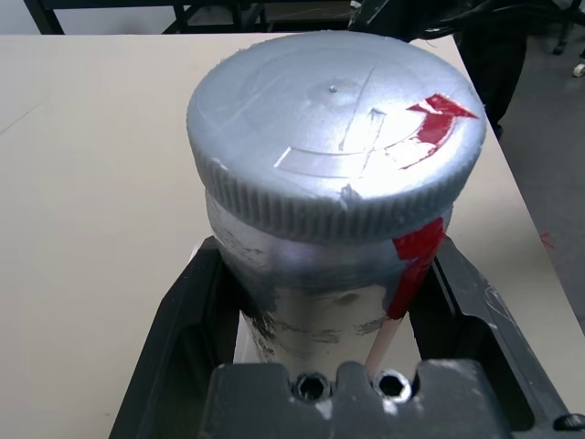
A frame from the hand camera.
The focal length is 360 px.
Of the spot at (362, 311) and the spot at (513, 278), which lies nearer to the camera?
the spot at (362, 311)
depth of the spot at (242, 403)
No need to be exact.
approximately 6cm
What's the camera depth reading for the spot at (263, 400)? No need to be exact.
approximately 6cm
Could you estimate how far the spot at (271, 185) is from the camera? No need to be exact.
approximately 7cm
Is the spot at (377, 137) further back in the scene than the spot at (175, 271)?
no
